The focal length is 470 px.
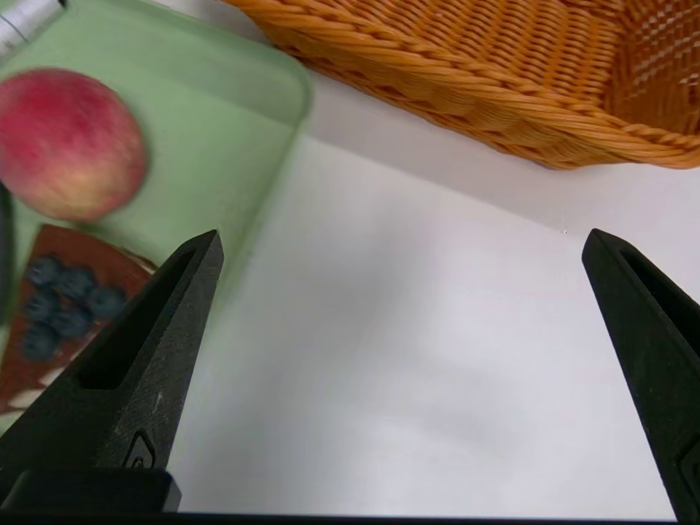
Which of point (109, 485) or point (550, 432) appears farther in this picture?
point (550, 432)

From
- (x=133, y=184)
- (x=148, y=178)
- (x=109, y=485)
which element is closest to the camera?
(x=109, y=485)

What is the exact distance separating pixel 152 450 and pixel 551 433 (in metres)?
0.247

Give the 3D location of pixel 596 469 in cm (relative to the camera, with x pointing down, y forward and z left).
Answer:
(11.7, 26.2, -14.0)

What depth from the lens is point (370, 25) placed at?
0.222 metres

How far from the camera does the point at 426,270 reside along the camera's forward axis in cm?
28.4

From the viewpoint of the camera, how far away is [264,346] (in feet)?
0.869

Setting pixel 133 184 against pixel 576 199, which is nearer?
pixel 133 184

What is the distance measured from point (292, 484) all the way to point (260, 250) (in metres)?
0.129

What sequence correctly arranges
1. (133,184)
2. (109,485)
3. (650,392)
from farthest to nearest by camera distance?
(133,184) > (650,392) > (109,485)

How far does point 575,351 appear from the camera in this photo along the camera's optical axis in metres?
0.280

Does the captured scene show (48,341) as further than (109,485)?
Yes

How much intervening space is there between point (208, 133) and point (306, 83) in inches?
2.73

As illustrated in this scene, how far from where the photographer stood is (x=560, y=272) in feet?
0.958

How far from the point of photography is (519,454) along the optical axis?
10.27 inches

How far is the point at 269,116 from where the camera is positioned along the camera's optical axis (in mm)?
301

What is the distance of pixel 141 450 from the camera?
7.5 centimetres

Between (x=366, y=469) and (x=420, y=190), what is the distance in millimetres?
166

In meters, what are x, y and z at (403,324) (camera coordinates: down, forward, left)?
(0.036, 0.275, -0.031)

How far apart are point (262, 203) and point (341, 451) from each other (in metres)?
0.148

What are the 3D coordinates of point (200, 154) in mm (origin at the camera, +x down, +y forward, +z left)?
(-66, 290, 90)

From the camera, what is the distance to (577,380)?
275 mm

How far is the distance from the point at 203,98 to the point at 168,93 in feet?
0.071
